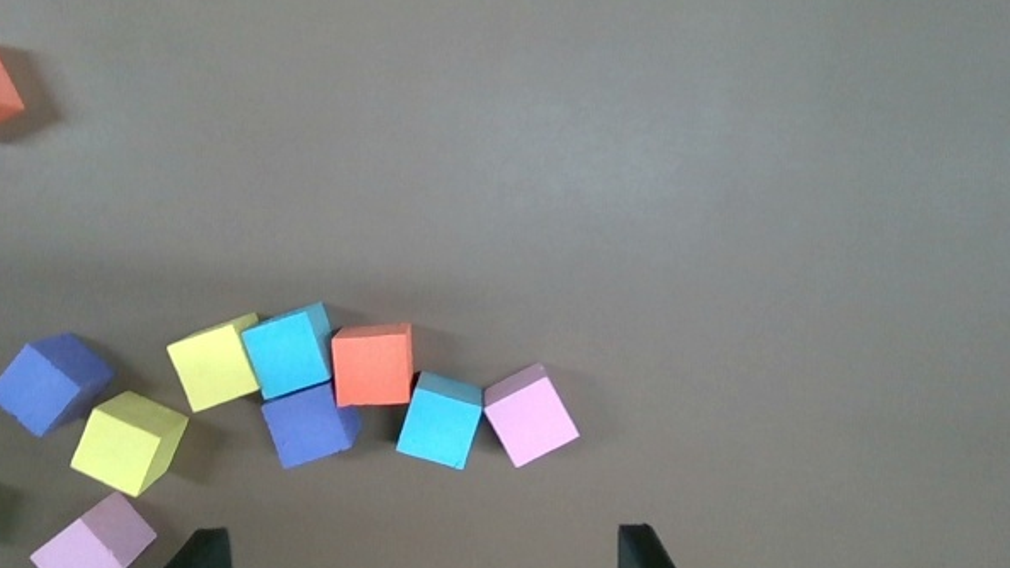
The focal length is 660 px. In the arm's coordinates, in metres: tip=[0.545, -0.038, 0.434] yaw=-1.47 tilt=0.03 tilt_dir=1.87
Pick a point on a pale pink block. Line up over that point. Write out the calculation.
Pale pink block: at (524, 408)
Spot straight below the gripper: (466, 304)
Offset right in the picture ≈ 0.049 m
Offset up in the picture ≈ -0.080 m
Picture right, in the arm's axes = (cos(yaw), sin(yaw)) = (cos(-1.47), sin(-1.47)) = (0.101, -0.995)
Picture up, in the arm's axes = (-sin(yaw), cos(yaw)) = (0.995, 0.101)
Move = offset right × picture right + offset up × picture up = 0.049 × (0.101, -0.995) + (-0.080) × (0.995, 0.101) = (-0.075, -0.057) m
Goal = tip + move = (0.545, -0.038) + (-0.075, -0.057) = (0.470, -0.095) m
Distance to move = √((-0.075)² + (-0.057)²) = 0.094 m
Lined up before the move (within 0.02 m)? 0.094 ≥ 0.02, so no
